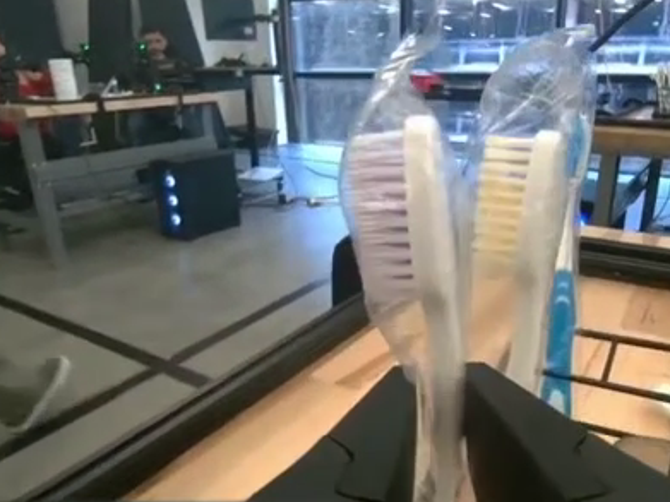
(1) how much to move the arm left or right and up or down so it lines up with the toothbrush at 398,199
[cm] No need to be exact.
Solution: left by 1 centimeter; up by 4 centimeters
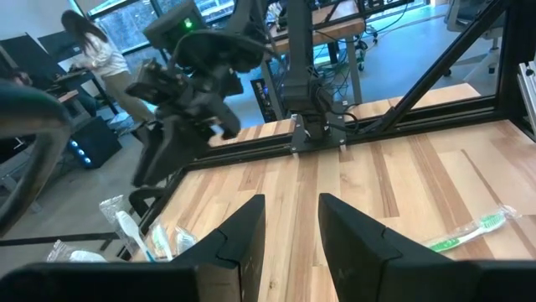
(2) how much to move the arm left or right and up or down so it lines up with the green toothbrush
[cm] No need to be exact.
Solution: right by 28 centimeters; down by 15 centimeters
